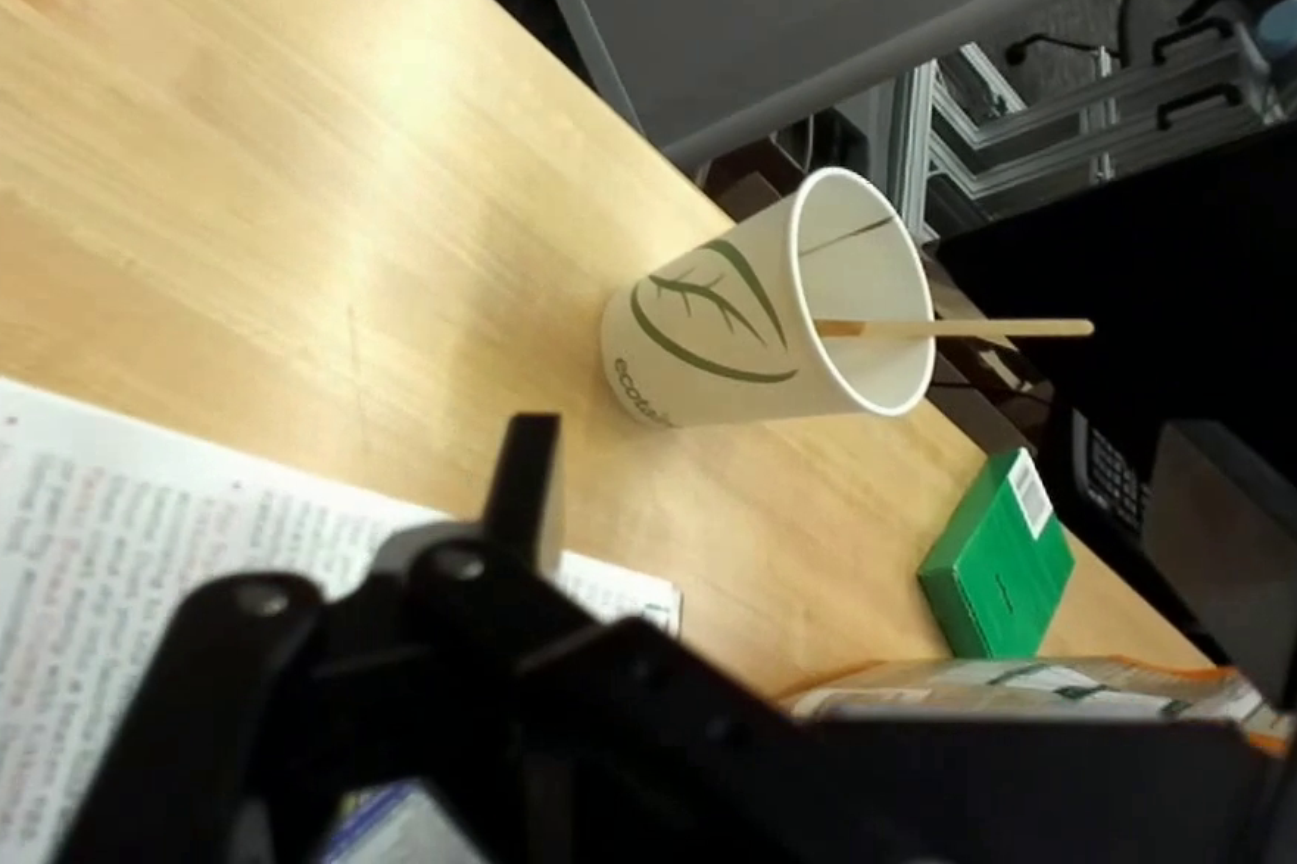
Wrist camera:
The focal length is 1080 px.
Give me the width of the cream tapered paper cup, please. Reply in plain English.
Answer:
For the cream tapered paper cup, the width is 7.4 centimeters.
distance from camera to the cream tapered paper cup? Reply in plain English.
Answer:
In this image, the depth of the cream tapered paper cup is roughly 38.1 centimeters.
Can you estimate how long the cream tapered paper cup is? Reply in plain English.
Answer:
A ruler laid along the cream tapered paper cup would read about 12.4 centimeters.
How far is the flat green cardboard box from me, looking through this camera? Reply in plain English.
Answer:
The depth of the flat green cardboard box is 56.7 centimeters.
